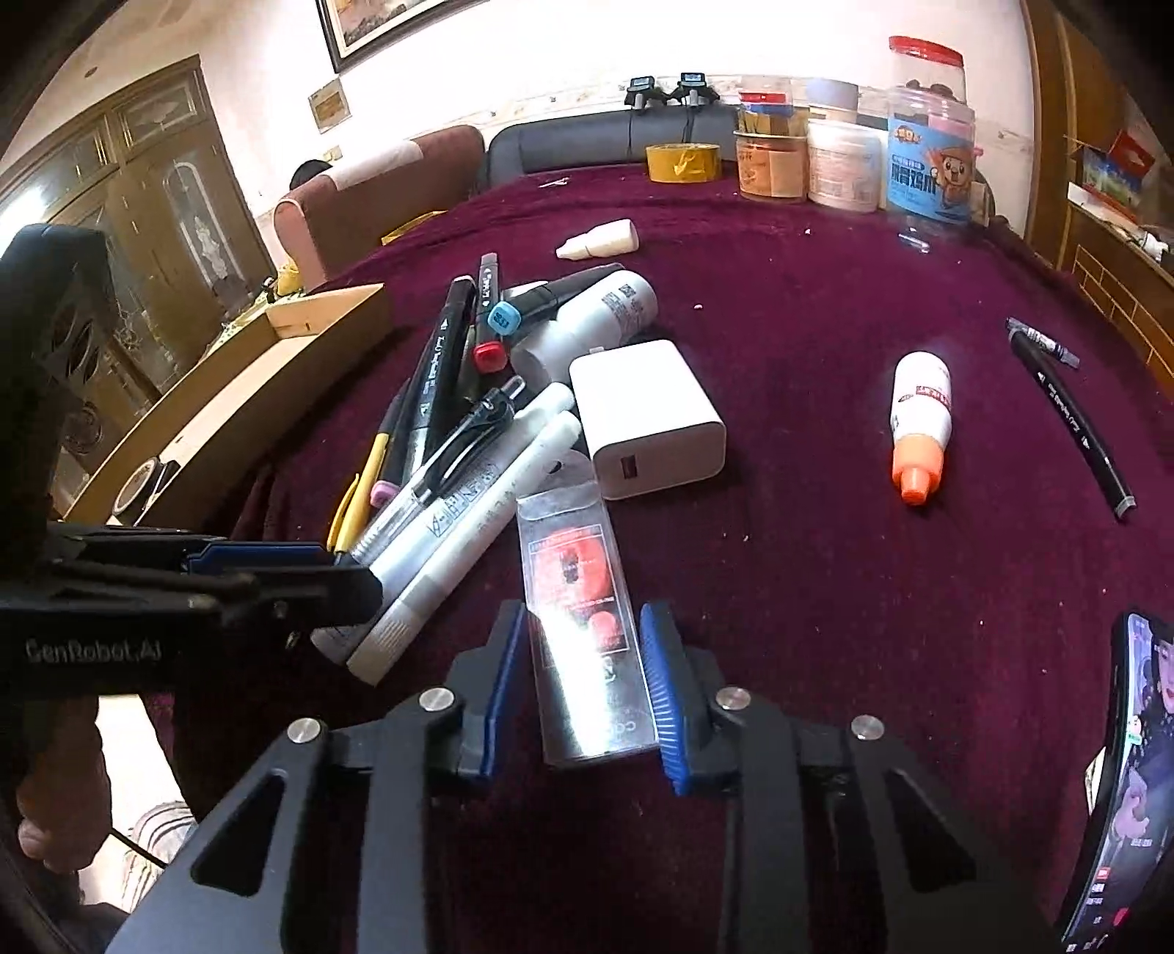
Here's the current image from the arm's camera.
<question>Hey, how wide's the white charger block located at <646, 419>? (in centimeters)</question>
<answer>About 4.4 centimeters.</answer>
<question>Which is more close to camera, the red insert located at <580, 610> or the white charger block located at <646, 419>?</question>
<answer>That's the red insert.</answer>
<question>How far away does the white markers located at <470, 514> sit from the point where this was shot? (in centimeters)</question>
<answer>15.2 centimeters, roughly.</answer>
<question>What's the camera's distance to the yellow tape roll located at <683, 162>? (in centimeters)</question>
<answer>Roughly 47.1 centimeters.</answer>
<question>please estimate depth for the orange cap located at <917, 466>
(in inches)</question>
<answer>The camera is 4.9 inches from the orange cap located at <917, 466>.</answer>
